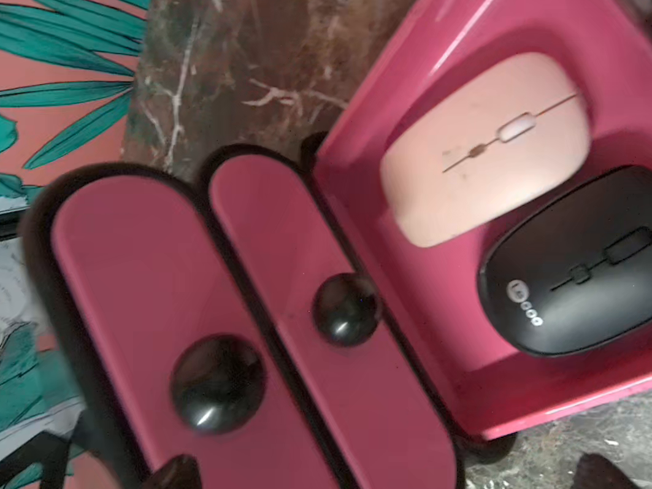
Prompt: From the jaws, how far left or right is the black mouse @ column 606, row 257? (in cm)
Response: 8.8 cm right

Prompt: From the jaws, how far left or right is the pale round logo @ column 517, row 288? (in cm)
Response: 5.8 cm right

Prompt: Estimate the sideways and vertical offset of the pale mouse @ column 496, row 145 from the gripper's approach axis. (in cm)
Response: 4.9 cm right; 4.1 cm up

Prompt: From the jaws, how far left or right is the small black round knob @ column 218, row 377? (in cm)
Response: 5.3 cm left

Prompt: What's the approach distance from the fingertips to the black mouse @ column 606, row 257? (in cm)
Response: 8.1 cm

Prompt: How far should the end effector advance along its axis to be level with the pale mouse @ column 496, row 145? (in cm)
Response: 11.7 cm

